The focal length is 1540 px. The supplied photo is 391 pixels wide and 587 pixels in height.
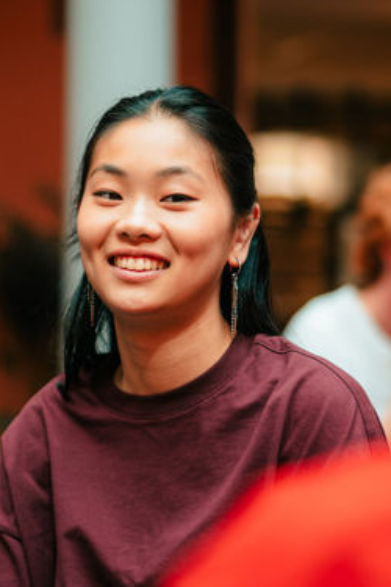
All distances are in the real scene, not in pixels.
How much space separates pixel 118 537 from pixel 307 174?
8993 millimetres

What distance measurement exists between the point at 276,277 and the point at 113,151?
682 centimetres

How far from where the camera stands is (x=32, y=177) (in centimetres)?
761

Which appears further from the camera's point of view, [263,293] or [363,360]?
[363,360]

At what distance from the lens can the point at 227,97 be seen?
7.82 metres

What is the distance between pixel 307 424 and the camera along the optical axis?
6.51ft

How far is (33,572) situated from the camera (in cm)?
197

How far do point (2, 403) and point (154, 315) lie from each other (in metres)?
5.68

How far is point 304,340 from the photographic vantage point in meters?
3.75

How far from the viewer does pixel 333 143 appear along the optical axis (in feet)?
36.3

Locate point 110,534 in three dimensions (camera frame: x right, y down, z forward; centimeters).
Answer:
(-11, 30, 191)

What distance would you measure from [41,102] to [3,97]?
0.19 m

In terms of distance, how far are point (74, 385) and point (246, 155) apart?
15.7 inches

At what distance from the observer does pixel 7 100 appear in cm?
763

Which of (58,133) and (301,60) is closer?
(58,133)

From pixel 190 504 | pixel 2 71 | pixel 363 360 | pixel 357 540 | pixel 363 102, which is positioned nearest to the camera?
pixel 357 540

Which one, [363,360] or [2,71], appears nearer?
[363,360]

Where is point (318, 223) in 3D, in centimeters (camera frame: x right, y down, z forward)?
(76, -43, 946)

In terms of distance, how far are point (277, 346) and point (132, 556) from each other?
404 millimetres

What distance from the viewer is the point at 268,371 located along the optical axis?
2.06 m

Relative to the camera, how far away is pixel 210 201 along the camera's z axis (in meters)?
2.04

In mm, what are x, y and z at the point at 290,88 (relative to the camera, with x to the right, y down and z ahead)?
(710, -1538, 11503)

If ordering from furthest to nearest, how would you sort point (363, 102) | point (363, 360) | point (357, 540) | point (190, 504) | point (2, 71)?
point (363, 102)
point (2, 71)
point (363, 360)
point (190, 504)
point (357, 540)
